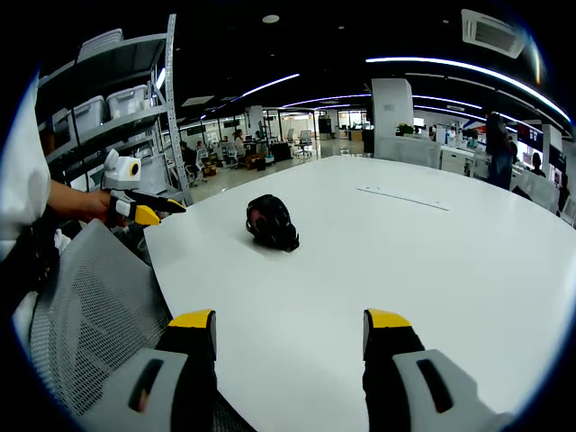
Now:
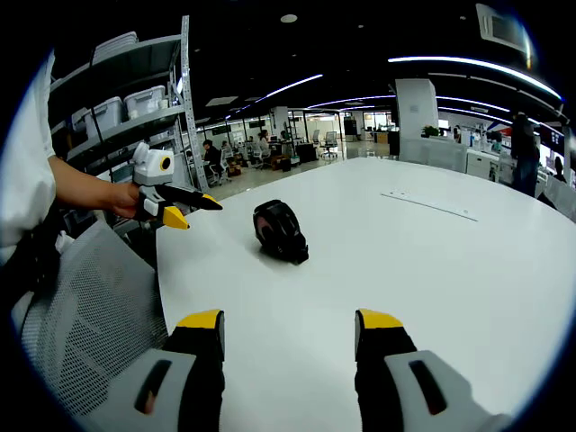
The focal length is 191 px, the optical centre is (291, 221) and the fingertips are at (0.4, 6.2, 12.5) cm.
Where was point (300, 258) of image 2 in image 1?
[292, 245]
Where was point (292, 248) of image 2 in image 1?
[285, 237]
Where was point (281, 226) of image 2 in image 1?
[274, 217]
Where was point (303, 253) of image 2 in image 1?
[295, 241]
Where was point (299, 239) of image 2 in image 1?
[290, 229]
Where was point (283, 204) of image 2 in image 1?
[275, 198]
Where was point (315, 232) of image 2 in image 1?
[301, 226]
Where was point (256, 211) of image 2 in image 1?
[250, 204]
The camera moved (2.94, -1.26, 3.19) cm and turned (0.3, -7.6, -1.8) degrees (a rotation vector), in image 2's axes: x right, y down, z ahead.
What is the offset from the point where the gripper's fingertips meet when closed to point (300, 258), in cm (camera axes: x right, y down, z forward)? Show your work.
Match in image 1: (292, 245)
Lens distortion: small
With the camera's turn undone = (292, 245) rotated by (-0.3, 7.6, 1.8) degrees = (317, 247)
Parallax in x = 317 - 300 = 17 px
Pixels from centre = 317 - 291 = 26 px
Depth = (focal length · move right - pixels from centre · move ahead) / parallax = (191 · 2.94 - 26 · 3.19) / 17 = (561.54 - 82.94) / 17 = 478.6 / 17 = 28.2 cm
Right of the camera = (x - centre x) · depth / focal length = (300 - 291) · 28.2 / 191 = 1.3 cm
Down from the camera = (y - centre y) · depth / focal length = (258 - 221) · 28.2 / 191 = 5.5 cm
From the fingertips = (right, down, depth) - fingertips = (1.3, 5.5, 28.2) - (0.4, 6.2, 12.5) = (0.9, -0.7, 15.7) cm
Between the fingers? no
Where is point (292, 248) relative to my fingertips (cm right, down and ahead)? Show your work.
Match in image 1: (285, 237)
Lens distortion: small
With the camera's turn undone = (285, 237) rotated by (-0.3, 7.6, 1.8) degrees = (310, 238)
Parallax in x = 310 - 292 = 18 px
Pixels from centre = 310 - 291 = 19 px
Depth = (focal length · move right - pixels from centre · move ahead) / parallax = (191 · 2.94 - 19 · 3.19) / 18 = (561.54 - 60.61) / 18 = 500.93 / 18 = 27.8 cm
Right of the camera = (x - centre x) · depth / focal length = (292 - 291) · 27.8 / 191 = 0.1 cm
Down from the camera = (y - centre y) · depth / focal length = (248 - 221) · 27.8 / 191 = 3.9 cm
From the fingertips = (right, down, depth) - fingertips = (0.1, 3.9, 27.8) - (0.4, 6.2, 12.5) = (-0.3, -2.3, 15.3) cm
Between the fingers? no
